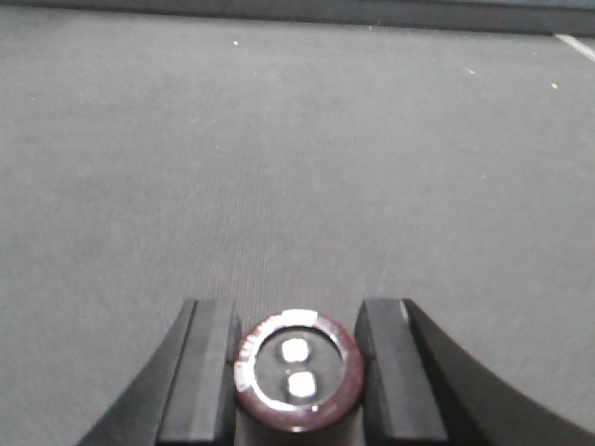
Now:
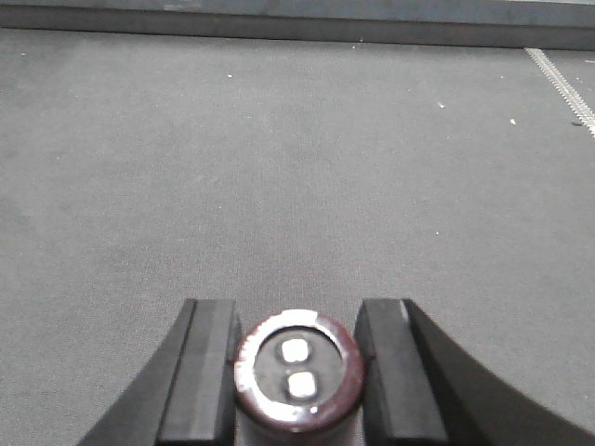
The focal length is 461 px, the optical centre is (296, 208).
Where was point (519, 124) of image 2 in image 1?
[561, 88]
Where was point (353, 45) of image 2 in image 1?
[370, 27]
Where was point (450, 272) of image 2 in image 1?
[506, 212]
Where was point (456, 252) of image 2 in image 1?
[511, 194]
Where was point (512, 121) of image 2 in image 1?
[554, 85]
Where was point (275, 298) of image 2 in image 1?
[283, 232]
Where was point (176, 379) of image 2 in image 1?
on the gripper
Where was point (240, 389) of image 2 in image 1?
moved
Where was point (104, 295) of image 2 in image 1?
[62, 222]
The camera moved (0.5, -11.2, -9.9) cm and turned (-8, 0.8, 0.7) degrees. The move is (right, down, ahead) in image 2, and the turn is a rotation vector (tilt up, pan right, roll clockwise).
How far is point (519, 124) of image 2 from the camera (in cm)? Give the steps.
In image 1: (561, 88)
Lens distortion: small
With the camera's turn undone = (561, 88) rotated by (8, -0.8, -0.7) degrees = (563, 14)
Parallax in y = 14 - 124 = -110 px
Pixels from centre = 14 - 208 = -194 px
Depth = (focal length * move down - pixels from centre * move ahead) / parallax = (461 * (-11.2) - (-194) * (-9.9)) / (-110) = (-5163.2 - 1920.6) / (-110) = -7083.8 / (-110) = 64.4 cm
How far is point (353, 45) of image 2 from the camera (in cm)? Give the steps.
In image 1: (370, 27)
Lens distortion: small
With the camera's turn undone = (370, 27) rotated by (8, -0.8, -0.7) degrees = (365, -53)
Parallax in y = -53 - 45 = -98 px
Pixels from centre = -53 - 208 = -261 px
Depth = (focal length * move down - pixels from centre * move ahead) / parallax = (461 * (-11.2) - (-261) * (-9.9)) / (-98) = (-5163.2 - 2583.9) / (-98) = -7747.1 / (-98) = 79.1 cm
